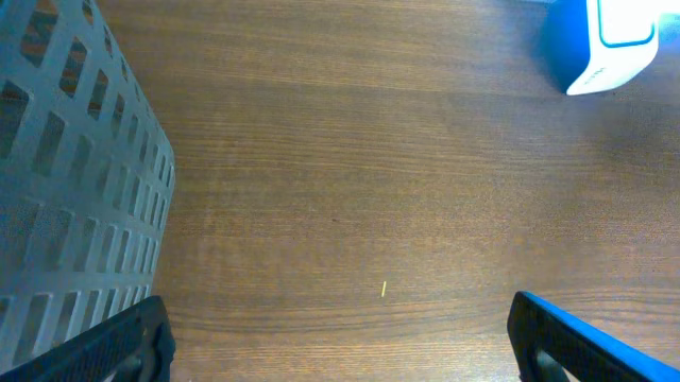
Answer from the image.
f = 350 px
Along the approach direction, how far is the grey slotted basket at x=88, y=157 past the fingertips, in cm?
approximately 10.5 centimeters
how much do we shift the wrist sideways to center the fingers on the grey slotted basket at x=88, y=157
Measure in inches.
left by 5.4 inches
